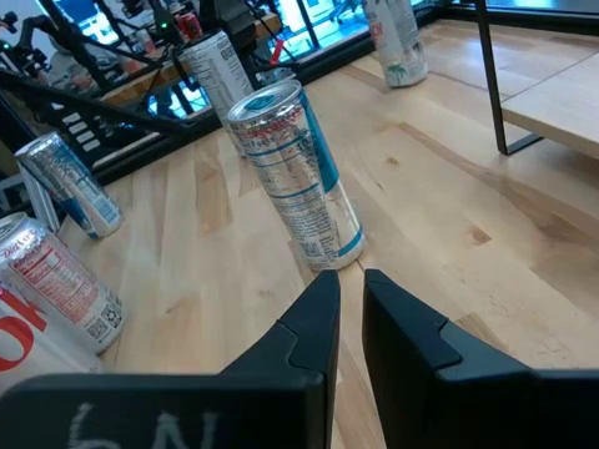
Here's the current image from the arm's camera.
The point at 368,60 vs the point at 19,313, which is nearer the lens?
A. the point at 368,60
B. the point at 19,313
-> B
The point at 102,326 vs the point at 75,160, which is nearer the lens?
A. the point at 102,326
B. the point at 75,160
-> A
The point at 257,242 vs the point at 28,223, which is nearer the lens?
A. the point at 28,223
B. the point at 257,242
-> A
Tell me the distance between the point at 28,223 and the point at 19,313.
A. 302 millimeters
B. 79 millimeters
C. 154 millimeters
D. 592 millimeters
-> B
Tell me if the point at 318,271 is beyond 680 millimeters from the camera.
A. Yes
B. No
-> B
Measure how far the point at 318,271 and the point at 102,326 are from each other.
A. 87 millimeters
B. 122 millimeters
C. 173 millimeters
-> C
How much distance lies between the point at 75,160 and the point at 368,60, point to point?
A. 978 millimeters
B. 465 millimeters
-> B
